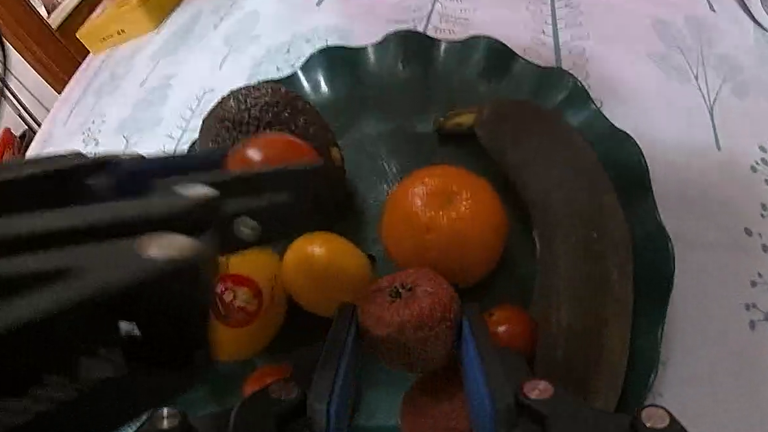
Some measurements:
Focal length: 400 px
Planning a pinch grasp: is the wrinkled red fruit @ 412,310 narrower than the 0.01 m finger gap? Format: JSON
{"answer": false}
